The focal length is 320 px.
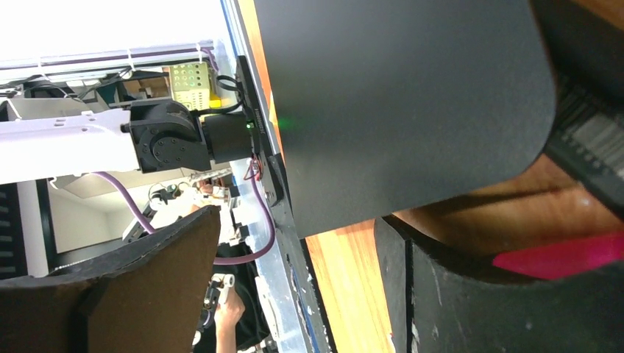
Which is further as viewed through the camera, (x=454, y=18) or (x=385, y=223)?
(x=385, y=223)

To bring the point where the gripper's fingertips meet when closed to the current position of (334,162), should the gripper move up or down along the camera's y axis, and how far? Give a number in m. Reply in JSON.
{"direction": "up", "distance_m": 0.024}

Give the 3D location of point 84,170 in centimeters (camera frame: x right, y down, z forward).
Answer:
(-24.3, -0.5, 33.8)

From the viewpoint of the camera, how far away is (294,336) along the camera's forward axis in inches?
20.64

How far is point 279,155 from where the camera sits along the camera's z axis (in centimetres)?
37.6

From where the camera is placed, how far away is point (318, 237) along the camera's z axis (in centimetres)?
28.7

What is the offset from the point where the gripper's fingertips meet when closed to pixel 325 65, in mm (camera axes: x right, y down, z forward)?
(14, -71, 5)

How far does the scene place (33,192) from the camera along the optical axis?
11.646ft

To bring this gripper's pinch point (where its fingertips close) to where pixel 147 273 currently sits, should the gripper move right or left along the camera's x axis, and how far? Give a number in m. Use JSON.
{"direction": "left", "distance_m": 0.037}

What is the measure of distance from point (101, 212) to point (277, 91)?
176.79 inches

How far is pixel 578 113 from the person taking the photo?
0.197 ft

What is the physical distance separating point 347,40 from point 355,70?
1.4 cm

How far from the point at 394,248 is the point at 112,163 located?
0.342 m

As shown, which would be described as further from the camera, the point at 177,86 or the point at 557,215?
the point at 177,86

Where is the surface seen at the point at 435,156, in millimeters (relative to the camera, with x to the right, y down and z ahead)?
(33, -5, 82)

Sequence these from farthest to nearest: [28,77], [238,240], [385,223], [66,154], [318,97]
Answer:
[238,240] > [28,77] > [66,154] > [318,97] > [385,223]

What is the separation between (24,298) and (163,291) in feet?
0.152

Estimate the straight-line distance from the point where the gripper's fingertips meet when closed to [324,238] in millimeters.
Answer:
128

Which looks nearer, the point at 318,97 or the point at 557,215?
the point at 557,215

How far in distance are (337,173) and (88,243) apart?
4.430 meters

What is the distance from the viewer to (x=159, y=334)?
90mm

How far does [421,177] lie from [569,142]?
0.113 feet

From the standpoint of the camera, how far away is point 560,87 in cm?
6.2

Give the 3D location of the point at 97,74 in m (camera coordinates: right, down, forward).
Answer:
(-0.445, -0.211, 0.659)

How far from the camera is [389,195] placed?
109mm

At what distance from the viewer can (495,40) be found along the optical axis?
0.059 metres

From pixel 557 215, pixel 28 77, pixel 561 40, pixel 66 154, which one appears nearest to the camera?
pixel 561 40
